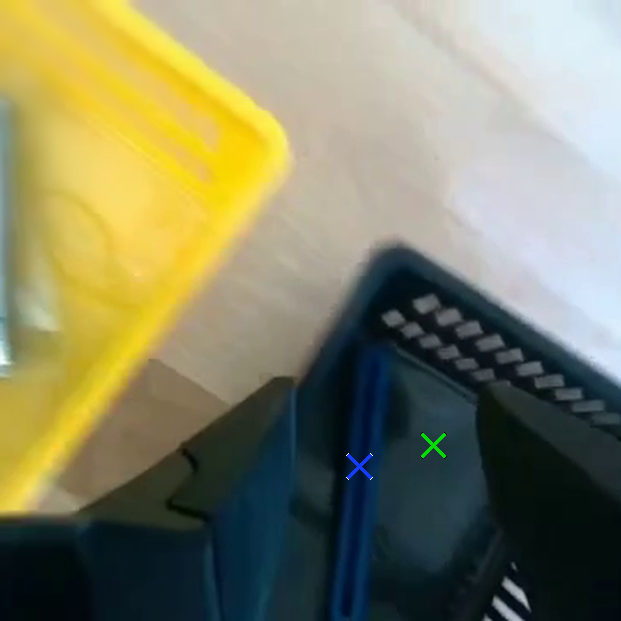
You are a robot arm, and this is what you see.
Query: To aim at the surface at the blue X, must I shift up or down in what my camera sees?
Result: Down
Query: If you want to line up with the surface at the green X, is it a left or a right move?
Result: Right
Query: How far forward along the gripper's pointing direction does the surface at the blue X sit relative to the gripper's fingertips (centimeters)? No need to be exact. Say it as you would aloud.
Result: Five centimetres
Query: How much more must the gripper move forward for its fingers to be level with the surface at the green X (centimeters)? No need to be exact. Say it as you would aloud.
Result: Six centimetres
